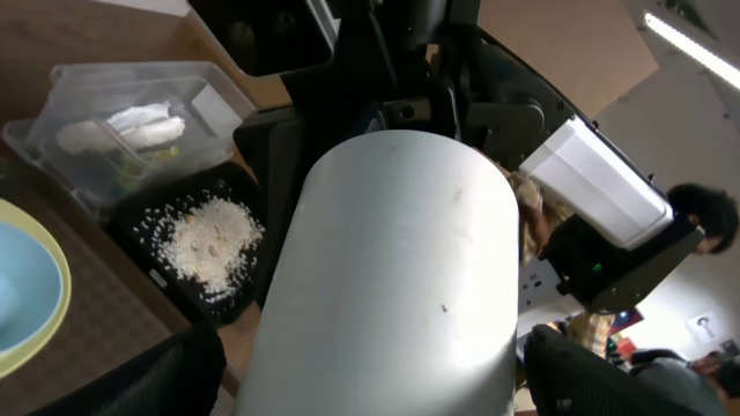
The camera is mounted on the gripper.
The fingertips would come level with the blue bowl at x=14, y=294 after a forward move of seventeen centimetres.
The left/right displacement of the blue bowl at x=14, y=294 relative to the tool tip is thirty centimetres left.
